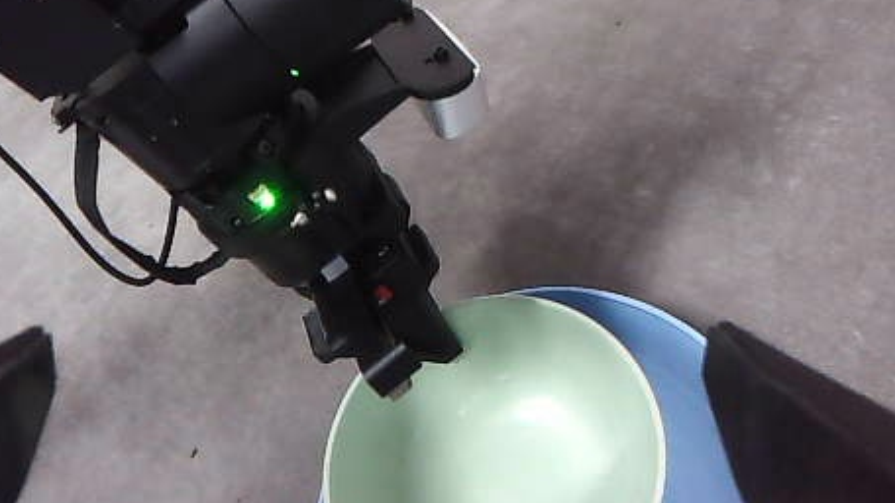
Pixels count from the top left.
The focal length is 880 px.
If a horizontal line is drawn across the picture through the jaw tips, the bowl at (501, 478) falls below it.
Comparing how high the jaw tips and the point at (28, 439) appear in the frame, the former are higher.
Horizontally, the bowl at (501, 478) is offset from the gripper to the right.
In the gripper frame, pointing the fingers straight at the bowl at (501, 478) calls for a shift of 5.2 cm right and 20.0 cm down.
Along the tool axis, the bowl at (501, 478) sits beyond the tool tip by 19.8 cm.
